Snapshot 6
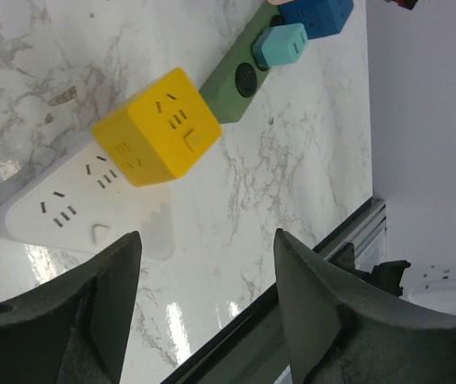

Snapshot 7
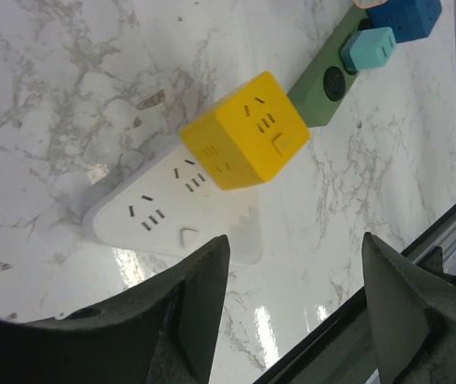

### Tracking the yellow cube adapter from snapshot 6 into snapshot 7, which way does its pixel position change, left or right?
right

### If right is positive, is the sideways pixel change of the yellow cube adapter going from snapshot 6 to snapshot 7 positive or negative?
positive

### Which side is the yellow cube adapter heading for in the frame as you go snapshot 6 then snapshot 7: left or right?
right

